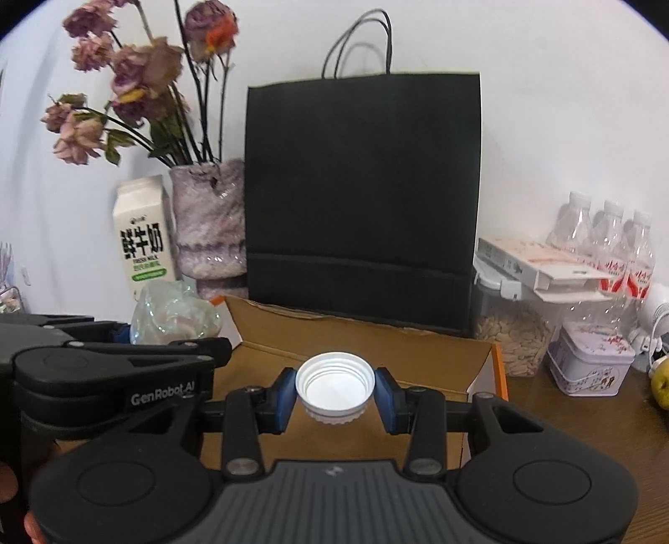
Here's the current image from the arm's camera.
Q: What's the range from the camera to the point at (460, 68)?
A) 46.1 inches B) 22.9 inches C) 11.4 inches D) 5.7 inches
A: C)
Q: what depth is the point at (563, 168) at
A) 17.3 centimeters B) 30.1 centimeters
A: B)
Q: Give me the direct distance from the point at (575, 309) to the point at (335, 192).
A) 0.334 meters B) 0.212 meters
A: A)
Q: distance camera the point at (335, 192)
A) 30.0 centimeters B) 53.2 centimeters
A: A)
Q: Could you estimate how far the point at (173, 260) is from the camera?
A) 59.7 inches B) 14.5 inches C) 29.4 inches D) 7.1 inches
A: B)
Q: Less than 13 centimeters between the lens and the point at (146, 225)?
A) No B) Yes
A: A)
